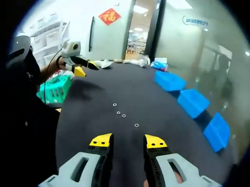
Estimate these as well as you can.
1. Report the point-to-point distance between the dark counter near (97, 101) and point (81, 81). I need it in centimeters. Digits only.
16.2
2. what depth is point (104, 117) at
I need it in centimeters. Digits only.
19.9
3. i need the depth for the dark counter near (97, 101)
I need it in centimeters. Digits only.
24.1
4. What is the depth value of point (121, 38) (centimeters)? Digits only.
136.8
